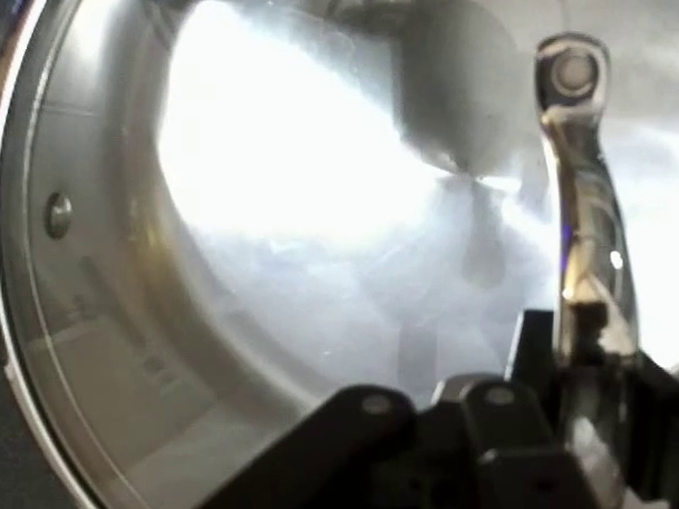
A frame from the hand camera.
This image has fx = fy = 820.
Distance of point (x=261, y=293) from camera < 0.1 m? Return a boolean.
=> false
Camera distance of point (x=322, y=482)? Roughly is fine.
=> 0.10 m
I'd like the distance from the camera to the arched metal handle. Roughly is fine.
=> 0.15 m
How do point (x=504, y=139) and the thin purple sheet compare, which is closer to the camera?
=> no thin purple sheet in this image
